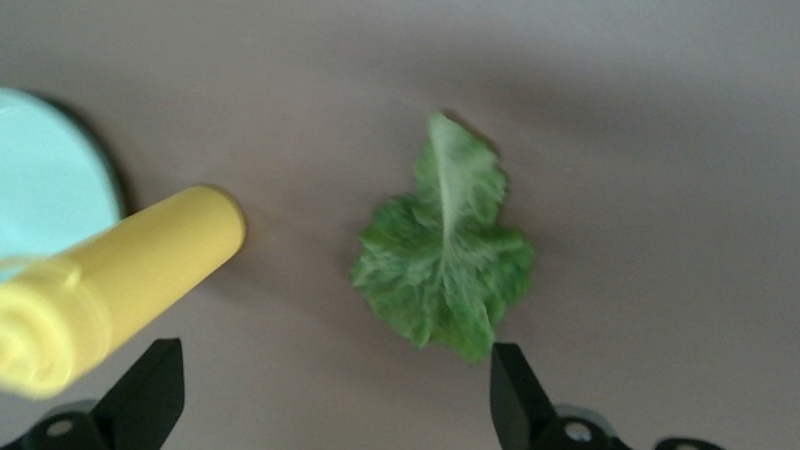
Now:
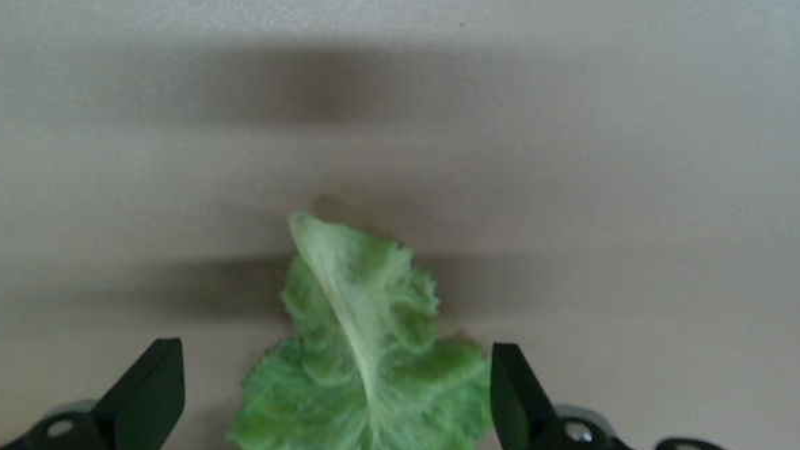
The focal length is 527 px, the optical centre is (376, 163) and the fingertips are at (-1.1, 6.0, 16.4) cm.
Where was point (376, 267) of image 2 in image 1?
[470, 157]
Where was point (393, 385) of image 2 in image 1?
[462, 236]
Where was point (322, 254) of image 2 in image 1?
[440, 137]
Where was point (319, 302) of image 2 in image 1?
[432, 172]
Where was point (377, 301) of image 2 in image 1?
[465, 178]
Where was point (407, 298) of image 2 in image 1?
[485, 185]
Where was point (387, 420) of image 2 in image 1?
[452, 259]
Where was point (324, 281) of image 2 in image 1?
[437, 156]
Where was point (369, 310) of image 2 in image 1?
[458, 182]
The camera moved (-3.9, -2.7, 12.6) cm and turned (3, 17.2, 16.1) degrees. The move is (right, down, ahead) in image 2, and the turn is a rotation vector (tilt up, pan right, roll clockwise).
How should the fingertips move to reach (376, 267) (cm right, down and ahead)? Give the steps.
Match in image 1: (470, 157)
Lens distortion: small
Without the rotation = (470, 157) rotated by (-3, -17.2, -16.1) degrees = (311, 181)
Shift in y = 181 - 267 = -86 px
Pixels from centre = 181 - 163 = 18 px
Depth = (focal length * move down - pixels from centre * move ahead) / shift = (527 * (-2.7) - 18 * 12.6) / (-86) = (-1422.9 - 226.8) / (-86) = -1649.7 / (-86) = 19.2 cm
Right of the camera = (x - centre x) * depth / focal length = (376 - 376) * 19.2 / 527 = 0.0 cm
Down from the camera = (y - centre y) * depth / focal length = (267 - 163) * 19.2 / 527 = 3.8 cm
From the fingertips = (right, down, depth) - fingertips = (0.0, 3.8, 19.2) - (-1.1, 6.0, 16.4) = (1.1, -2.2, 2.8) cm
Would closing now pinch that exact spot? no
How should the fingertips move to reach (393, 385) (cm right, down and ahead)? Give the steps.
Match in image 1: (462, 236)
Lens distortion: small
Without the rotation = (462, 236) rotated by (-3, -17.2, -16.1) degrees = (326, 259)
Shift in y = 259 - 385 = -126 px
Pixels from centre = 259 - 163 = 96 px
Depth = (focal length * move down - pixels from centre * move ahead) / shift = (527 * (-2.7) - 96 * 12.6) / (-126) = (-1422.9 - 1209.6) / (-126) = -2632.5 / (-126) = 20.9 cm
Right of the camera = (x - centre x) * depth / focal length = (393 - 376) * 20.9 / 527 = 0.7 cm
Down from the camera = (y - centre y) * depth / focal length = (385 - 163) * 20.9 / 527 = 8.8 cm
From the fingertips = (right, down, depth) - fingertips = (0.7, 8.8, 20.9) - (-1.1, 6.0, 16.4) = (1.8, 2.8, 4.5) cm
Would closing now pinch that exact spot? no
